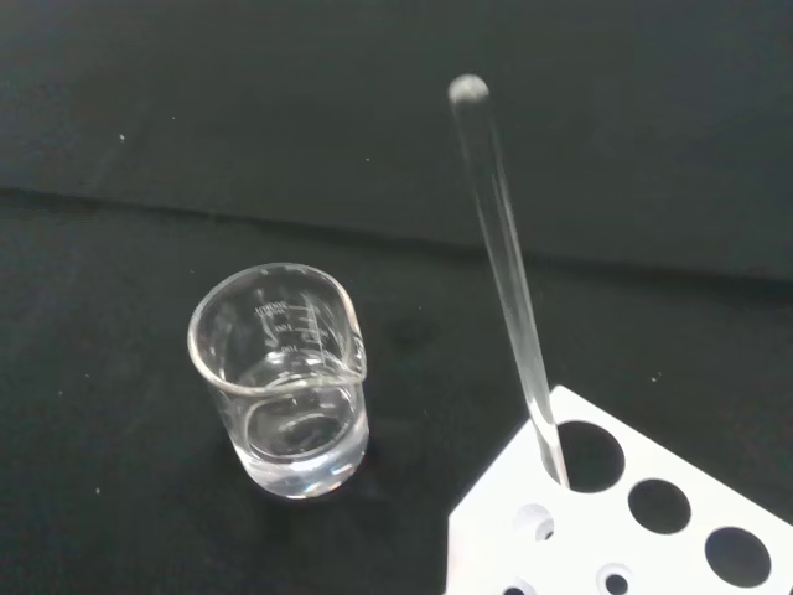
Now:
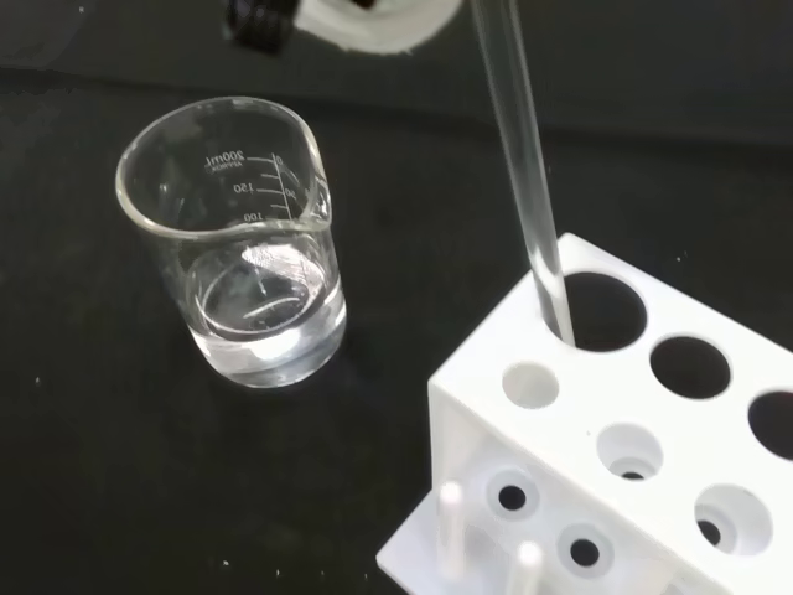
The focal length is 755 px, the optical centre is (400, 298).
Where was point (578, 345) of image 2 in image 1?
[571, 486]
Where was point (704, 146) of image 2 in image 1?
[673, 275]
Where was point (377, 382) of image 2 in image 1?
[396, 493]
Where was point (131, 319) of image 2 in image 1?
[180, 434]
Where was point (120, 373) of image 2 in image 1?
[172, 485]
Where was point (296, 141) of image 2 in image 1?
[336, 303]
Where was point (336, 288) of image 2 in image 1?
[362, 414]
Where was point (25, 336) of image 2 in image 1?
[86, 450]
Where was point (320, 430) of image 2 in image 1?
[348, 538]
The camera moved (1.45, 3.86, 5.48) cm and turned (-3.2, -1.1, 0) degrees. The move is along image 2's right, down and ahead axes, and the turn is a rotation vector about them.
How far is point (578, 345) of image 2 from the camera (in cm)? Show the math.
Same point in image 1: (571, 486)
Lens distortion: small
Without the rotation = (571, 486) rotated by (3.2, 1.1, 0) degrees = (584, 443)
Shift in y = 443 - 345 = 98 px
Pixels from centre = 443 - 298 = 145 px
Depth = (focal length × move down - pixels from centre × move ahead) / shift = (755 × 3.86 - 145 × 5.48) / 98 = (2914.3 - 794.6) / 98 = 2119.7 / 98 = 21.6 cm
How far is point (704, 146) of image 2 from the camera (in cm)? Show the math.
Same point in image 1: (673, 275)
Lens distortion: small
Without the rotation = (673, 275) rotated by (3.2, 1.1, 0) degrees = (690, 232)
Shift in y = 232 - 146 = 86 px
Pixels from centre = 232 - 298 = -66 px
Depth = (focal length × move down - pixels from centre × move ahead) / shift = (755 × 3.86 - (-66) × 5.48) / 86 = (2914.3 - (-361.68)) / 86 = 3275.98 / 86 = 38.1 cm
